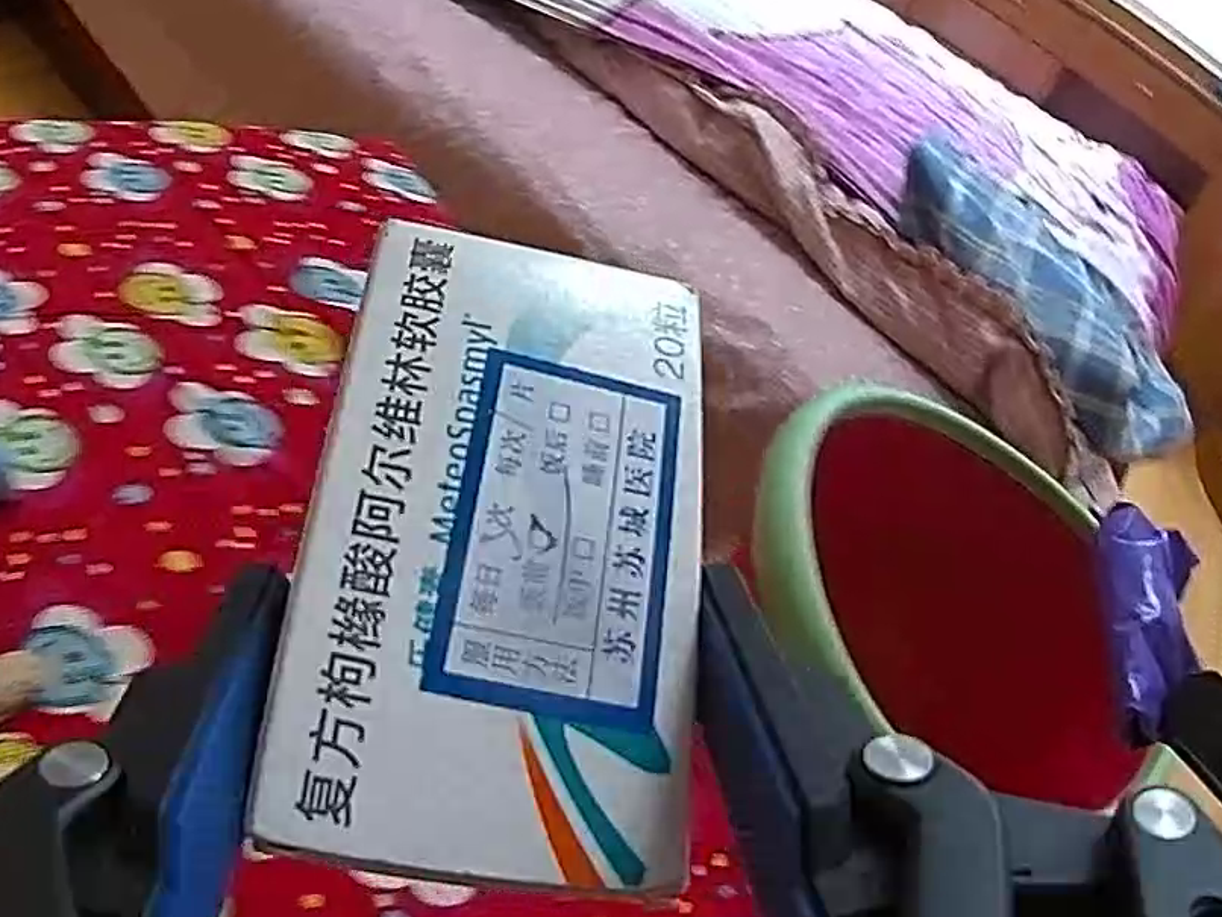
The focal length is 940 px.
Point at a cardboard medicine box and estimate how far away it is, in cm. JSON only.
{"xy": [479, 707], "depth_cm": 9.6}
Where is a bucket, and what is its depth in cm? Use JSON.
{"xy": [918, 557], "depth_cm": 47.6}
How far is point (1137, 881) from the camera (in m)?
0.05
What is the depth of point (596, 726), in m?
0.10
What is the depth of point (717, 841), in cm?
24.9
